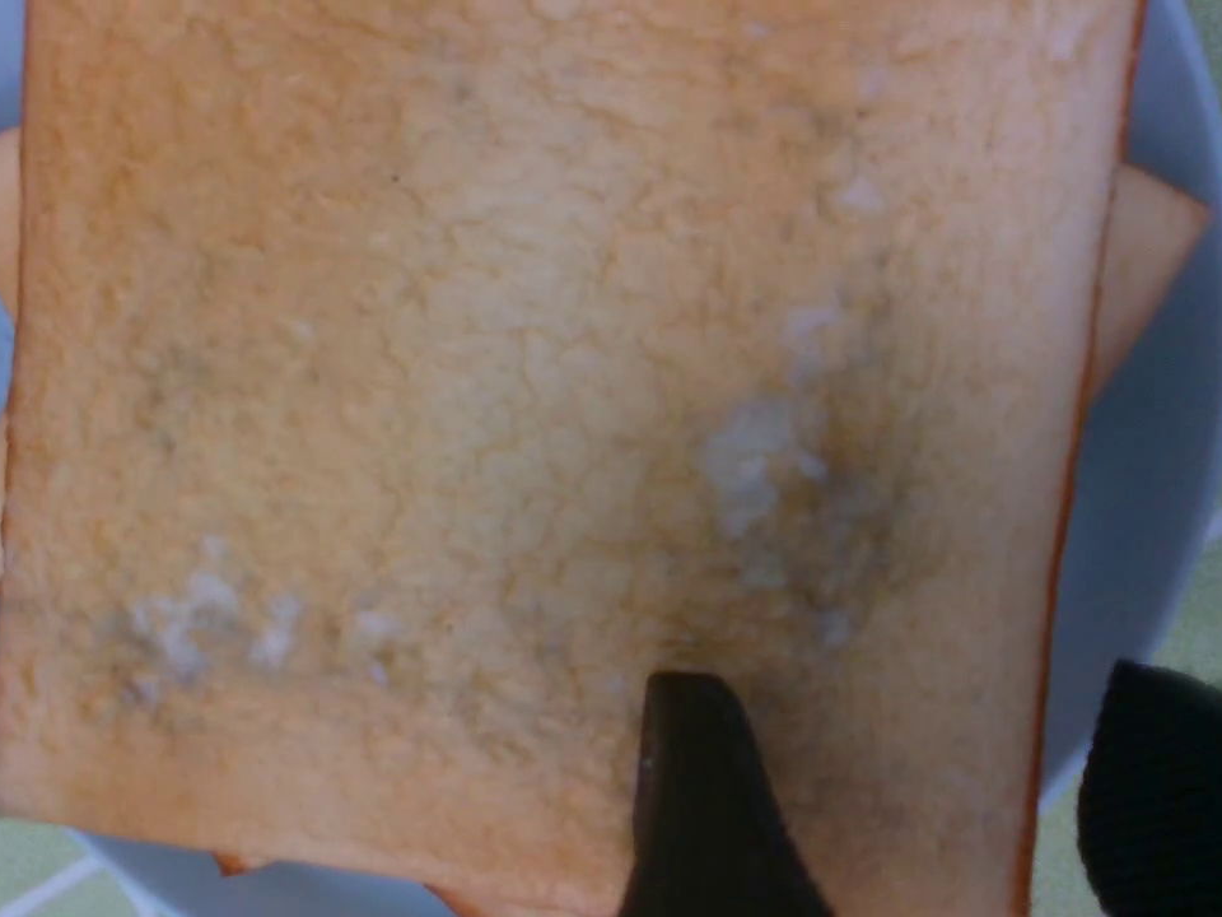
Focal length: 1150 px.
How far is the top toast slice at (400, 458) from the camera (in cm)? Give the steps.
Real span ≈ 10.7 cm
Opposite edges: (8, 458), (1072, 458)
Span in pixels = 1072 - 8 = 1064 px
Depth = focal length * real span / span in pixels = 1150 * 10.7 / 1064 = 11.6 cm
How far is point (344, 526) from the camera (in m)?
0.118
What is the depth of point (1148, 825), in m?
0.103
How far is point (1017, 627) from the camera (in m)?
0.108
